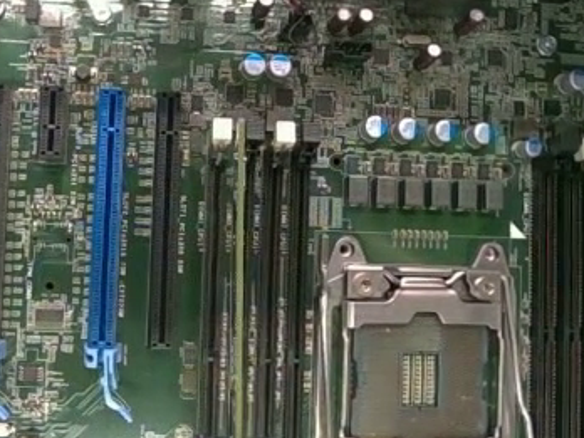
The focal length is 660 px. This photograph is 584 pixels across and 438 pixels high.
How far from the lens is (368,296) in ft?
0.807

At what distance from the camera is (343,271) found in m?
0.246

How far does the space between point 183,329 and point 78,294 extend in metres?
0.040

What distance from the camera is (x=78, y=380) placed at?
0.226 meters

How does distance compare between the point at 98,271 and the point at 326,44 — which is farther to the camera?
the point at 326,44

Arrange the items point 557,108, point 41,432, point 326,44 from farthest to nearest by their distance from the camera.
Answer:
point 557,108, point 326,44, point 41,432

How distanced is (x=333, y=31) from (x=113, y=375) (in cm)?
14.7

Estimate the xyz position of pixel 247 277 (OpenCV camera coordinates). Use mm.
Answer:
(-16, 21, 238)

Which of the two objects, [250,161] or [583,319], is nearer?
[250,161]

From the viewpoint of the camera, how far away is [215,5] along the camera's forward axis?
243 millimetres

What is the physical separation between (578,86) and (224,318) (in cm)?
15.9

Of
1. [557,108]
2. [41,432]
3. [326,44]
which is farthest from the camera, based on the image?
[557,108]

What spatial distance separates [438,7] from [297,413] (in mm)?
159

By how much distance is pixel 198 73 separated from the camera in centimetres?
24.0

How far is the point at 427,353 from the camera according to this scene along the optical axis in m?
0.251

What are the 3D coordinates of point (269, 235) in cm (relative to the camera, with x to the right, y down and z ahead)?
(-0.9, 0.6, 24.1)

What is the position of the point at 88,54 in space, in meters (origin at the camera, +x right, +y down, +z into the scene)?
(-0.074, -0.060, 0.232)

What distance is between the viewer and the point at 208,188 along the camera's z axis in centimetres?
23.8

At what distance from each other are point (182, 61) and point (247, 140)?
0.136 feet

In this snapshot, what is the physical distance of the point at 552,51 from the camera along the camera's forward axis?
26.9 cm

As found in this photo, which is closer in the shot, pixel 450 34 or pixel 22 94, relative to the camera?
pixel 22 94

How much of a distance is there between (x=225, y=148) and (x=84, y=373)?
9.4 cm

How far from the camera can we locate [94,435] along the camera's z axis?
226 mm
